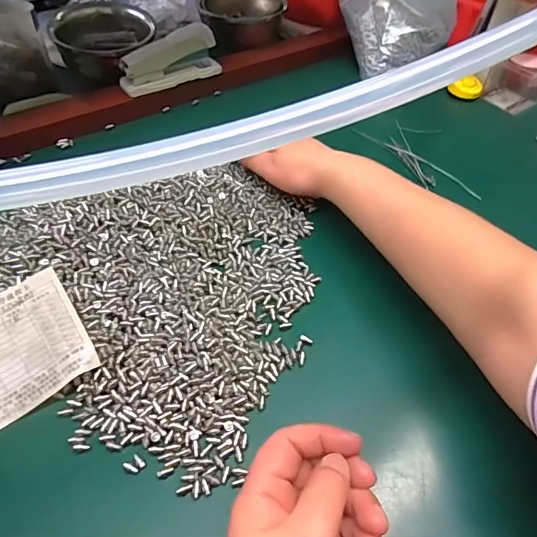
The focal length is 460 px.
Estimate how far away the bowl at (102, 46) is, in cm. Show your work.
Endpoints: (47, 32), (156, 32)
True size ≈ 13.8 cm
Size in pixels = 156 - 47 = 109 px
Depth = focal length · true size / size in pixels = 460 · 13.8 / 109 = 58.2 cm
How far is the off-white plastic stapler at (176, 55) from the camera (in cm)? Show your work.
Endpoints: (122, 69), (215, 43)
True size ≈ 11.6 cm
Size in pixels = √((215 - 122)² + (69 - 43)²) = 97 px
Depth = focal length · true size / size in pixels = 460 · 11.6 / 97 = 55.0 cm
